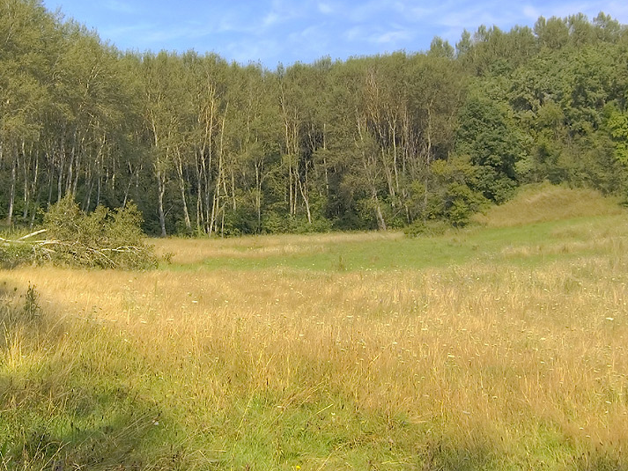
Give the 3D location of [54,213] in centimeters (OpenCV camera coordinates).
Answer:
(-1005, -85, 2600)

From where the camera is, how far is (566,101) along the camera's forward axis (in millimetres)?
79505

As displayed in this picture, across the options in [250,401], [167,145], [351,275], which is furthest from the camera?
[167,145]

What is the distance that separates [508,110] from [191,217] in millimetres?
35684

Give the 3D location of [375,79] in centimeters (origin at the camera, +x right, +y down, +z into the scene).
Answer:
(573, -1492, 6563)

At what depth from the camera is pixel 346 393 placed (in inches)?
258

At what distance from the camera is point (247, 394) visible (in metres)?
6.36

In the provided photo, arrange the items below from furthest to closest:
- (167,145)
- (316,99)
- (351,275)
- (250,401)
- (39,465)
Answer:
1. (316,99)
2. (167,145)
3. (351,275)
4. (250,401)
5. (39,465)

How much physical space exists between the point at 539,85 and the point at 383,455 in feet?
269

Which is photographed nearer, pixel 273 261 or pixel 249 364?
pixel 249 364

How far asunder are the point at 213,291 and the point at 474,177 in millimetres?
52469

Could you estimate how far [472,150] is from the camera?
6847 centimetres

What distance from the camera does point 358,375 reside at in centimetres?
685

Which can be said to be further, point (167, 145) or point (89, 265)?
point (167, 145)

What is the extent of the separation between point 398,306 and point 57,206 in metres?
17.1

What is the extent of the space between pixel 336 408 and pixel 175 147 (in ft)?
176

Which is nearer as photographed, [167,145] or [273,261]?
[273,261]

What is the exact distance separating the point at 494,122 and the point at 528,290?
56.1 meters

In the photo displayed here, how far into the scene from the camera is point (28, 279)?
18.1 meters

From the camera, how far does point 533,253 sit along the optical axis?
3029 cm

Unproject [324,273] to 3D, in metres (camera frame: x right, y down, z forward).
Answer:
(0.30, 1.30, 26.02)

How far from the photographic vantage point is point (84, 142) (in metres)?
56.6

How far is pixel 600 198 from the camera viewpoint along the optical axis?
67.8 meters
